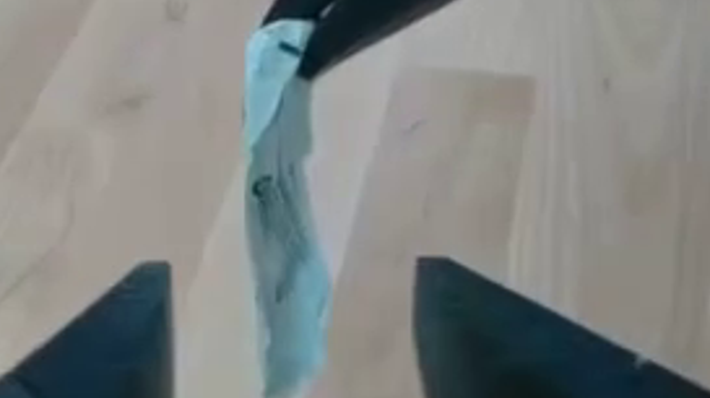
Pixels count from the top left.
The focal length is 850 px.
In this image, the depth of the point at (495, 264) is roughly 27 cm.
The direct distance between the point at (331, 264) and the point at (448, 61) works out to 9 cm.
A straight line from the point at (622, 365) to the point at (495, 264) would be 19 cm long.
From where the picture was taken, the point at (685, 178) is about 28 cm away.
The segment joining the point at (685, 178) and the point at (222, 107) has a length of 16 cm.
The point at (448, 61) is at a depth of 32 cm.
Of the two, the point at (622, 365) and the point at (222, 107), the farther is the point at (222, 107).
The point at (97, 29) sits 35 cm from the camera.
